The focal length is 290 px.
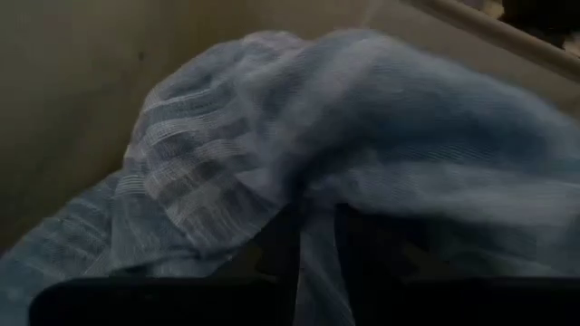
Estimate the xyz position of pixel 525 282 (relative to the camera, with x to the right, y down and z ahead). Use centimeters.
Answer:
(2.9, 1.4, 3.6)

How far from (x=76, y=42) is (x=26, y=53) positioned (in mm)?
25

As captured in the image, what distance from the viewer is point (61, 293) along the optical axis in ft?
0.116

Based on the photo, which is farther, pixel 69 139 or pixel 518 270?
pixel 69 139

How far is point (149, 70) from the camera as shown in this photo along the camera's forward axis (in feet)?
0.733

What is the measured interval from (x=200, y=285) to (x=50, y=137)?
20.1 cm

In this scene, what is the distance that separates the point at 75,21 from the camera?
164 millimetres

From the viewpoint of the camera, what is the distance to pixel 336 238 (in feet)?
0.327

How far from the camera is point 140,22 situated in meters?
0.198

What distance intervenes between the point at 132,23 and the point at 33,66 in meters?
0.065

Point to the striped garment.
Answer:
(271,163)

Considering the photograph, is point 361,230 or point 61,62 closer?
point 361,230

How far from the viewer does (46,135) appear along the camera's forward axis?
0.576 feet

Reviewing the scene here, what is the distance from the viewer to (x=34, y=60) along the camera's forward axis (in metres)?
0.155

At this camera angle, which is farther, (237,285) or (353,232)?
(353,232)

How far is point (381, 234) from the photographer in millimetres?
77

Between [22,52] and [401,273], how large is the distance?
201mm

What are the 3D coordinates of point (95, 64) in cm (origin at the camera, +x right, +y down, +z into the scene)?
(-12.4, -6.4, 18.4)
